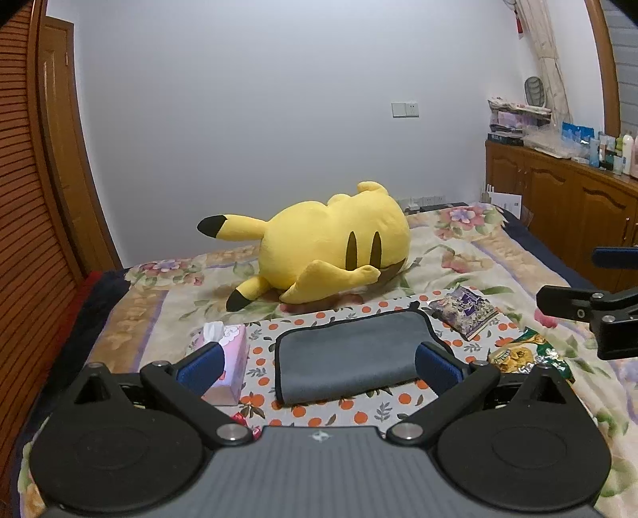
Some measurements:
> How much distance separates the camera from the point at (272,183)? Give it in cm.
167
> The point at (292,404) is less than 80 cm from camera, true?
yep
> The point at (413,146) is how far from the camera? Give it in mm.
1648
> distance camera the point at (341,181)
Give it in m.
1.71
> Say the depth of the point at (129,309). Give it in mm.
714
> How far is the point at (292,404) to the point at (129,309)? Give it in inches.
23
